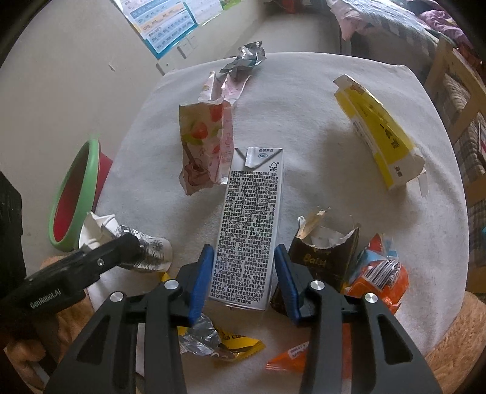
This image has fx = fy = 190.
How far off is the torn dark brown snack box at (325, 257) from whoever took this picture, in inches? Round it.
Roughly 5 in.
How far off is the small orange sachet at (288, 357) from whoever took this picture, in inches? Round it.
Roughly 4 in.
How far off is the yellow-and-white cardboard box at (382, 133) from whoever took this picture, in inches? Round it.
Roughly 5 in.
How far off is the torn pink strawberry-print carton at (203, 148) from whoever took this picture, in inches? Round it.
Roughly 5 in.
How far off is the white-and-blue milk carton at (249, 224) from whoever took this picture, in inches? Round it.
Roughly 5 in.
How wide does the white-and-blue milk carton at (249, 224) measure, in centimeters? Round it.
roughly 4 cm
